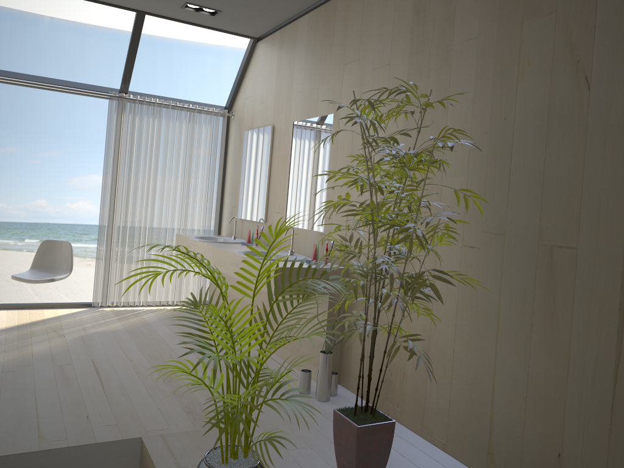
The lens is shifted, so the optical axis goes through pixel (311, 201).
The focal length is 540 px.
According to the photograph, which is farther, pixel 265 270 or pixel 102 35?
pixel 102 35

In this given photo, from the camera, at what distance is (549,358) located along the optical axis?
2215 millimetres

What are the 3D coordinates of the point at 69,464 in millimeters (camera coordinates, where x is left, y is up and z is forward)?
(1093, -1184, 2433)

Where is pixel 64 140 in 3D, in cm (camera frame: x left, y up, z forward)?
(660, 163, 1440)

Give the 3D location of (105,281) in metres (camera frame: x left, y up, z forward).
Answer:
(2.01, -0.78, 5.23)

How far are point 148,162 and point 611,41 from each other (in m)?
4.35

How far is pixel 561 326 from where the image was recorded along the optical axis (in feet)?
7.14

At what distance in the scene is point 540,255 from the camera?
228cm

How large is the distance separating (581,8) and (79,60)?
48.0 feet

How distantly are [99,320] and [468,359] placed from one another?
11.2 feet

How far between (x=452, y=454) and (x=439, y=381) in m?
0.34

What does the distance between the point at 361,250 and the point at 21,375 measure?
2370 millimetres

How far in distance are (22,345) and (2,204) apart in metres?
11.6

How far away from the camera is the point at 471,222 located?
265cm

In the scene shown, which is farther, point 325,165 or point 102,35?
point 102,35

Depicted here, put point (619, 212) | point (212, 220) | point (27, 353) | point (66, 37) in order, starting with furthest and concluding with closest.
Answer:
point (66, 37)
point (212, 220)
point (27, 353)
point (619, 212)

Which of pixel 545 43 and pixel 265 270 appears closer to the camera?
pixel 265 270

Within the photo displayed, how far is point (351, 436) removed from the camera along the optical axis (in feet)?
7.53

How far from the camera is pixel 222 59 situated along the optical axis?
1559 cm

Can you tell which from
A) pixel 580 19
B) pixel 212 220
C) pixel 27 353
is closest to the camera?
pixel 580 19

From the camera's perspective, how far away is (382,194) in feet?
7.39

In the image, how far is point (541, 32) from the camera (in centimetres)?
236

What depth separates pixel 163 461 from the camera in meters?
2.37
